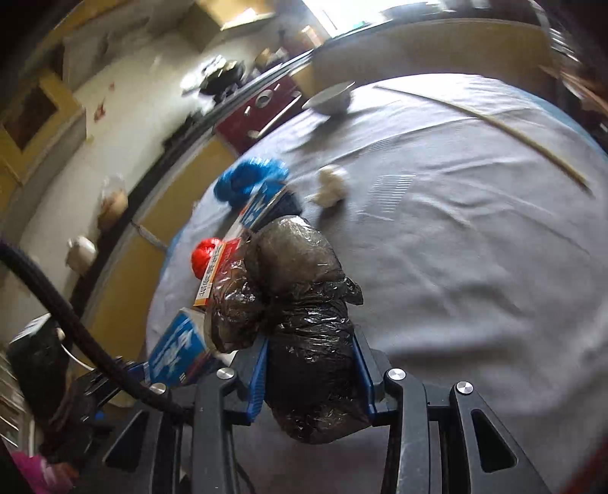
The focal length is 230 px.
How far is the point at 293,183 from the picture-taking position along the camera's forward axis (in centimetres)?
35.2

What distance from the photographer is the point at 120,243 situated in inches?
19.61

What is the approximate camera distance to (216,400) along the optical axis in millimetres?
63

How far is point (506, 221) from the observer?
0.140 meters

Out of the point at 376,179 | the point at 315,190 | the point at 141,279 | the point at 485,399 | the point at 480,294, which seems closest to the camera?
the point at 485,399

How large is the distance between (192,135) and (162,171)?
6.51 inches

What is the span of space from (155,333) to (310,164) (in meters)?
0.405

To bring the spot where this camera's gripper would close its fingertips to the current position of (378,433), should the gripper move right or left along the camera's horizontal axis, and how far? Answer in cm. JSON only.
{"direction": "right", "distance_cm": 4.5}

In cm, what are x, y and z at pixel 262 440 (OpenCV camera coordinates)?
(-3.9, 14.5, 15.6)

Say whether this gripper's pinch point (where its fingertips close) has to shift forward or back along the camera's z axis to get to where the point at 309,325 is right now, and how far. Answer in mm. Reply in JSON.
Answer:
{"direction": "back", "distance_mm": 33}

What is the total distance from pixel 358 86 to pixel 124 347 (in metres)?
1.723

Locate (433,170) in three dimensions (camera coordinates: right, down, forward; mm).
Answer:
(138, -107, 213)

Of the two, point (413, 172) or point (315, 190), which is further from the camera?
point (315, 190)

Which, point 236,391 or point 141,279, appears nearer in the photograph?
point 236,391

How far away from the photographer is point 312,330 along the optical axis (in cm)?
9.5

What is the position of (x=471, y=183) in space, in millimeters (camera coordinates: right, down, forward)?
(161, -83, 177)

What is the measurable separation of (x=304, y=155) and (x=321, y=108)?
0.437 feet

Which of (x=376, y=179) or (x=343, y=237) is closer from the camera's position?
(x=343, y=237)

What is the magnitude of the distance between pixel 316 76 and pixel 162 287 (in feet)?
4.494

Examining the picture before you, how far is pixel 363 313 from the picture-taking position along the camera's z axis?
177mm

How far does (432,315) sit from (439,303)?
0.010 m

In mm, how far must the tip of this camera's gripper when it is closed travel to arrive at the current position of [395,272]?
93

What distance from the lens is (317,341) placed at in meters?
0.092

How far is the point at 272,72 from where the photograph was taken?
2.686 feet

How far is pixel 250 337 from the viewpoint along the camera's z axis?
0.360ft

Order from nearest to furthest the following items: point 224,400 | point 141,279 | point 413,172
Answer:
point 224,400, point 413,172, point 141,279

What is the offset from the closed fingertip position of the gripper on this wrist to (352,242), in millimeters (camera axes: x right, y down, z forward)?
(42, -61, 93)
